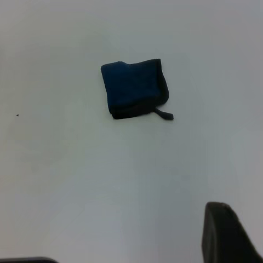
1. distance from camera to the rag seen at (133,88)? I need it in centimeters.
58.7 cm.
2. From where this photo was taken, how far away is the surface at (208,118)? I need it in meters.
Estimated at 0.562 m.
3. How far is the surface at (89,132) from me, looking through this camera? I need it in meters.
Roughly 0.554 m.
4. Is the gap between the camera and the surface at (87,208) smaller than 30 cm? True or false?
false
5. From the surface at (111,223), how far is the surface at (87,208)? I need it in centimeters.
4.2 cm
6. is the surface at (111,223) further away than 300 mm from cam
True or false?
true
